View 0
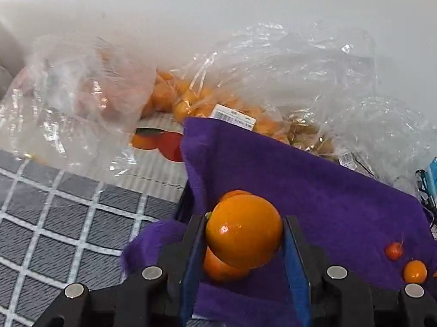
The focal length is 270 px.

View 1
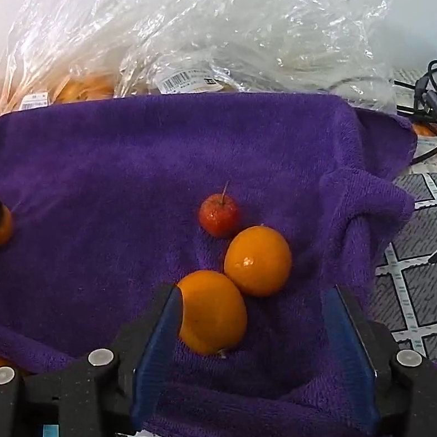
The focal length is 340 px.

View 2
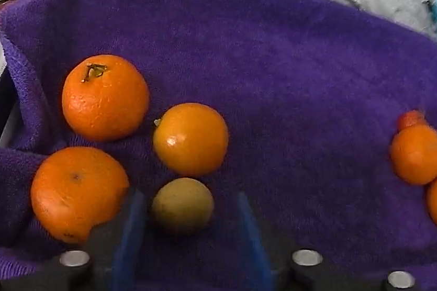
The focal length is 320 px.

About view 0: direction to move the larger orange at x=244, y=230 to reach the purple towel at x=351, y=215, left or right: right
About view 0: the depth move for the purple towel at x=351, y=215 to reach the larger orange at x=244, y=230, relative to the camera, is closer
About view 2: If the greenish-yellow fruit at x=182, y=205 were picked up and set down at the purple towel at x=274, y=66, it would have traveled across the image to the right.
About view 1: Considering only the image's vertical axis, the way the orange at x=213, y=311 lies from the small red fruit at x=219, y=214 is down.
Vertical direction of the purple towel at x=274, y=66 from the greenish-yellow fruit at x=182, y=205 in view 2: up
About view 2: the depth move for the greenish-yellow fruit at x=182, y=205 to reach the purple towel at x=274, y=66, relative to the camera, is farther
